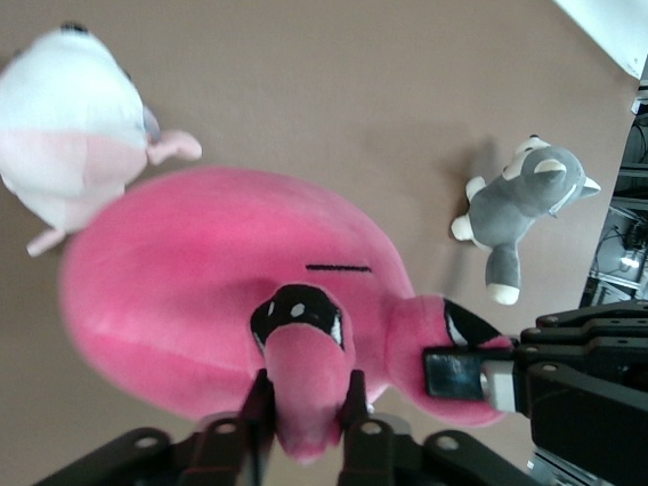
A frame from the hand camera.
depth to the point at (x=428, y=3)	62 cm
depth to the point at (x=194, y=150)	34 cm
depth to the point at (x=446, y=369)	19 cm
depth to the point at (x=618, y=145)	102 cm
